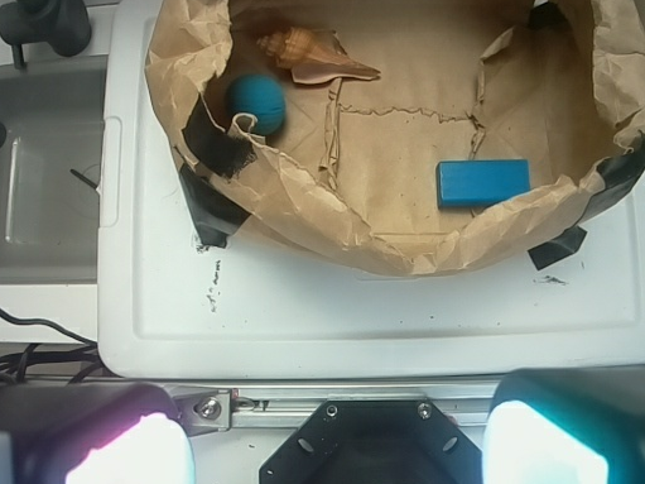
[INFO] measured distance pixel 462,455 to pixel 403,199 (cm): 17.6
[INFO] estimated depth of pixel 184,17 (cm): 20.4
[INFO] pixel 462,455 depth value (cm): 25.7
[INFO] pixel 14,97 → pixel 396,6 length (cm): 31.7
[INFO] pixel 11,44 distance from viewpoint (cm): 31.4
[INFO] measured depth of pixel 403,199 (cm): 29.9
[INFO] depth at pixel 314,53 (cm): 29.0
